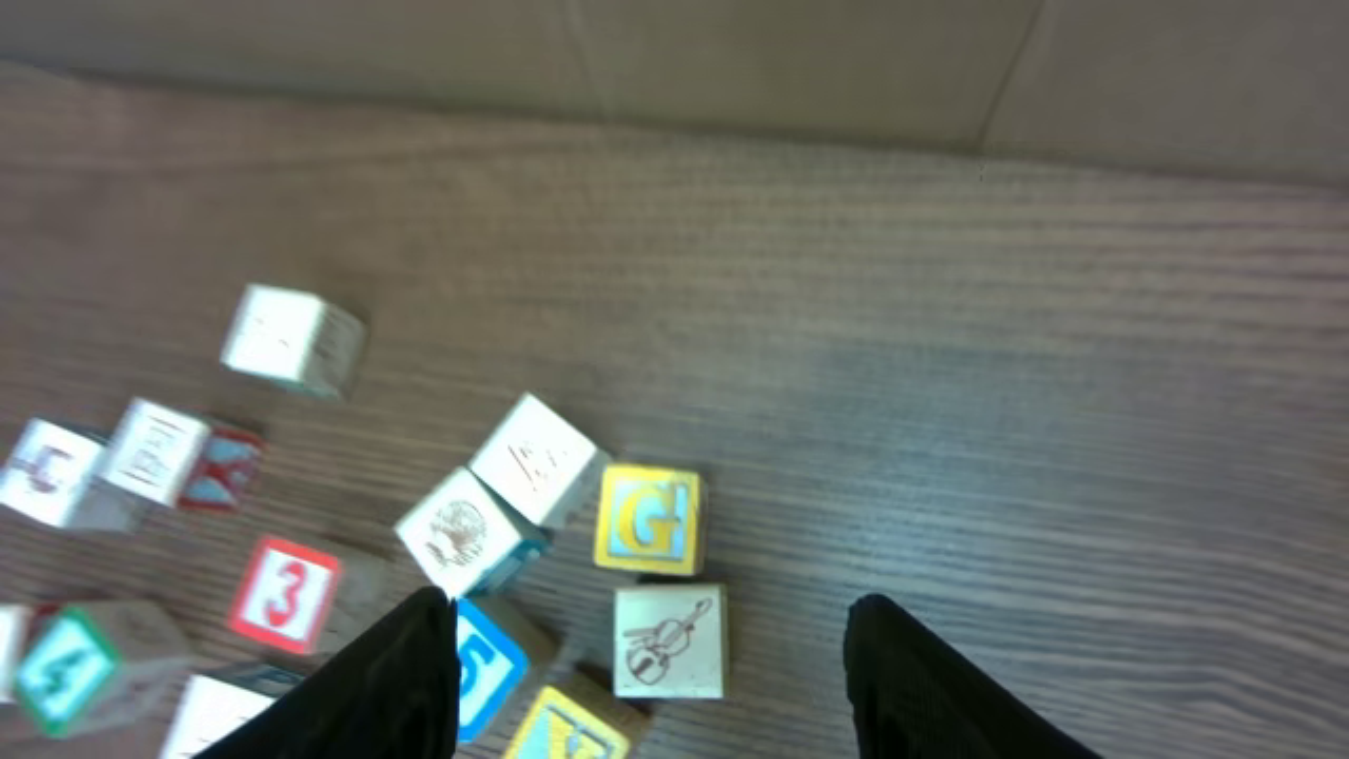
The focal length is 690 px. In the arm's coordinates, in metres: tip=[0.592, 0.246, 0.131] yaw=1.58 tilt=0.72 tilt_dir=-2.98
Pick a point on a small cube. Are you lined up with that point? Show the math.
Small cube: at (536, 462)
Spot straight below the gripper: (715, 599)
Offset right in the picture ≈ -0.056 m
Offset up in the picture ≈ 0.040 m
Picture right, in the arm's axes = (cos(yaw), sin(yaw)) = (cos(1.58), sin(1.58)) = (-0.009, 1.000)
Picture up, in the arm's axes = (-sin(yaw), cos(yaw)) = (-1.000, -0.009)
Move = offset right × picture right + offset up × picture up = -0.056 × (-0.009, 1.000) + 0.040 × (-1.000, -0.009) = (-0.039, -0.056) m
New position = tip + move = (0.592, 0.246) + (-0.039, -0.056) = (0.553, 0.190) m
Length of the move = √((-0.039)² + (-0.056)²) = 0.068 m
Lined up (within 0.02 m)? 0.068 ≥ 0.02, so no
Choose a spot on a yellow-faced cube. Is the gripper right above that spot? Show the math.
Yellow-faced cube: at (654, 519)
Spot straight below the gripper: (715, 599)
Offset right in the picture ≈ -0.018 m
Offset up in the picture ≈ 0.022 m
Picture right, in the arm's axes = (cos(yaw), sin(yaw)) = (cos(1.58), sin(1.58)) = (-0.009, 1.000)
Picture up, in the arm's axes = (-sin(yaw), cos(yaw)) = (-1.000, -0.009)
Move = offset right × picture right + offset up × picture up = -0.018 × (-0.009, 1.000) + 0.022 × (-1.000, -0.009) = (-0.022, -0.018) m
New position = tip + move = (0.592, 0.246) + (-0.022, -0.018) = (0.570, 0.228) m
Length of the move = √((-0.022)² + (-0.018)²) = 0.028 m
Lined up (within 0.02 m)? 0.028 ≥ 0.02, so no
